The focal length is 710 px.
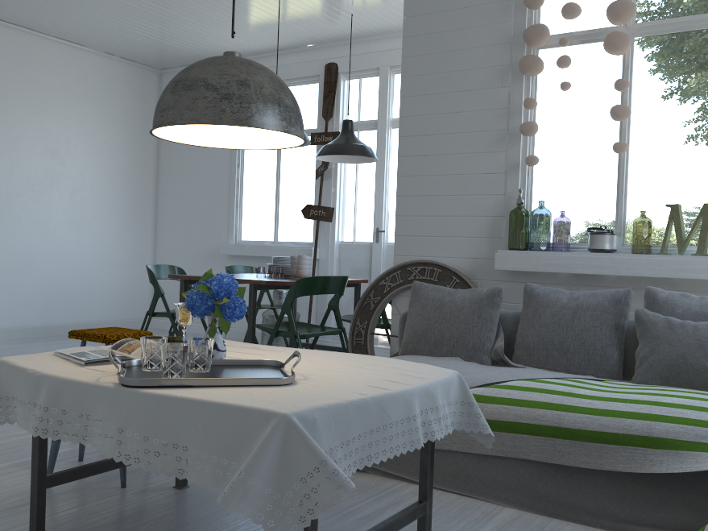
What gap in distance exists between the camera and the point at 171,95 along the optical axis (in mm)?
2560

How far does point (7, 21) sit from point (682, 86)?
7.26 metres

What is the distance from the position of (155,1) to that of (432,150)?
383 centimetres

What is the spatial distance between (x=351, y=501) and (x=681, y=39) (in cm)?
337

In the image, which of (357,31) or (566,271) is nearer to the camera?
(566,271)

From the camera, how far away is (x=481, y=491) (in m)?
3.43

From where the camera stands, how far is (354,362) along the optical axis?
293 cm

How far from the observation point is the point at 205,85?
2.51m

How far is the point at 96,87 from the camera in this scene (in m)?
9.24

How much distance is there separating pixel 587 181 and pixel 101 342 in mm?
3379

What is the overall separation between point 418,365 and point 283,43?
6562 millimetres

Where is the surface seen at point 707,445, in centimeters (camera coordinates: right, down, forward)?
(145, 74, 295)

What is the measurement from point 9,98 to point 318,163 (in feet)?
12.0

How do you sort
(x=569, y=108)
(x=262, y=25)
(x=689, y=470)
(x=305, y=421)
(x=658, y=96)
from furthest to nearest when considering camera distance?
(x=262, y=25) > (x=569, y=108) > (x=658, y=96) > (x=689, y=470) > (x=305, y=421)

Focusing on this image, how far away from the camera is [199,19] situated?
7843 mm

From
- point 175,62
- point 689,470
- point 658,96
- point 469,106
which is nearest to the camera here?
point 689,470

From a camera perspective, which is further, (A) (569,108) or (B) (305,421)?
(A) (569,108)

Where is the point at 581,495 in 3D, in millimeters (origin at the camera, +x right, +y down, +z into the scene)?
(1011, 1026, 3194)

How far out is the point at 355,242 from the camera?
8410mm

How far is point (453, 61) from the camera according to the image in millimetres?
5128

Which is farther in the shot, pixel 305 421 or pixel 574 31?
pixel 574 31

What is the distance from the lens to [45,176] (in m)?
8.68

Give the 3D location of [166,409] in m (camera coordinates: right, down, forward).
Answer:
(-0.57, 0.44, 2.15)
